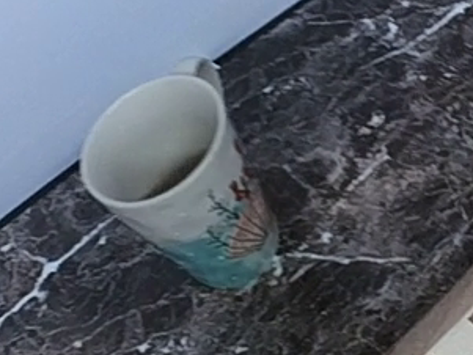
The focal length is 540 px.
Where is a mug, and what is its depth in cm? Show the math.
Location: (164, 165)
Edge pixels: (136, 89), (211, 286)
Size in the image = √((211 − 136)² + (286 − 89)²) = 211 px
Physical size ≈ 14.4 cm
Depth = focal length × physical size ÷ size in the image = 540 × 14.4 ÷ 211 = 36.9 cm
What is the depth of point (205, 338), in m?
0.360
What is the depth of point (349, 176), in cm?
40.1
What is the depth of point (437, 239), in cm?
34.1
